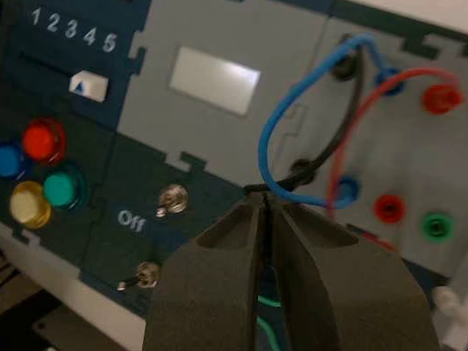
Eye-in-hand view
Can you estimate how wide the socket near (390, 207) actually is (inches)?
0.6 inches
